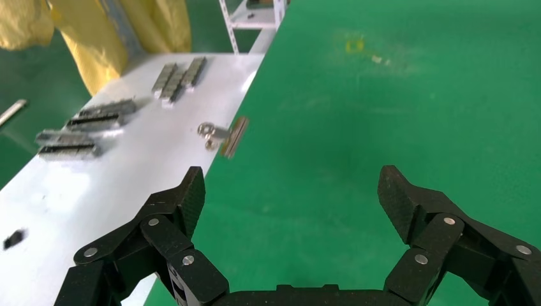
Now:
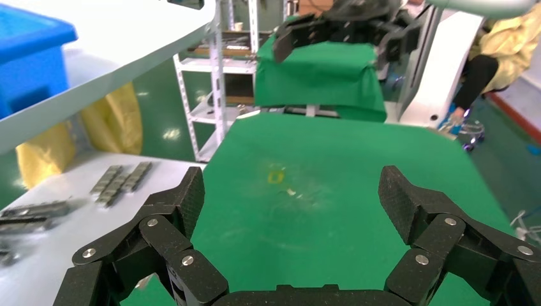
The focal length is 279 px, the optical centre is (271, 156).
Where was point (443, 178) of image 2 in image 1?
out of view
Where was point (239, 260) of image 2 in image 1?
[329, 126]
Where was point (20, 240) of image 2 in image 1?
[101, 135]
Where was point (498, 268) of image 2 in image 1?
on the gripper
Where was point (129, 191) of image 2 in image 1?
[189, 87]
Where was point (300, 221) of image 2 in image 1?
[392, 86]
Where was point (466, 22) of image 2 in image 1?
out of view
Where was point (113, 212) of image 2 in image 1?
[177, 109]
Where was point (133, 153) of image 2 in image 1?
[184, 52]
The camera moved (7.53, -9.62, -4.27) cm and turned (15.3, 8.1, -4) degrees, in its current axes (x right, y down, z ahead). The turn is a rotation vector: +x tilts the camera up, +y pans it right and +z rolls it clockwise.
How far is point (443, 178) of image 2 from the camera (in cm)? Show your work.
Match in image 1: out of view, so can't triangulate
Depth by eye: about 60.8 cm
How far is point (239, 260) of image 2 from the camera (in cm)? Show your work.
Match in image 1: (329, 126)
Lens distortion: small
Without the rotation = (329, 126) rotated by (-15.3, -8.1, 4) degrees = (288, 204)
Disparity in y = 204 - 260 = -56 px
Pixels from centre = 204 - 156 = 48 px
Depth = (focal length * move down - pixels from centre * move ahead) / disparity = (279 * (-9.62) - 48 * (-4.27)) / (-56) = (-2683.98 - (-204.96)) / (-56) = -2479.02 / (-56) = 44.3 cm
